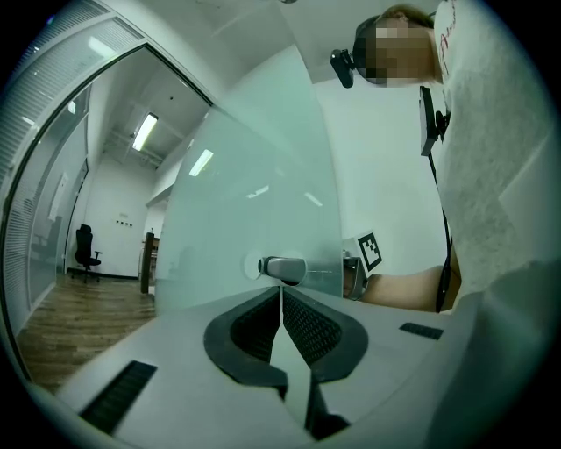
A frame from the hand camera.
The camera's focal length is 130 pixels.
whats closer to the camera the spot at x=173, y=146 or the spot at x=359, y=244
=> The spot at x=359, y=244 is closest.
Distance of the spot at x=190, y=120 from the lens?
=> Somewhere near 2.02 m.
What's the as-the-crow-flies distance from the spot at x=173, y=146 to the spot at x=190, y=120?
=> About 0.94 m apart.
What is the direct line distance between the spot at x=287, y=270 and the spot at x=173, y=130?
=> I'd say 3.71 m.
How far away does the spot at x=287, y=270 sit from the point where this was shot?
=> I'd say 0.15 m.
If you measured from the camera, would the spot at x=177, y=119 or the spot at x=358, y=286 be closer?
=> The spot at x=358, y=286 is closer to the camera.
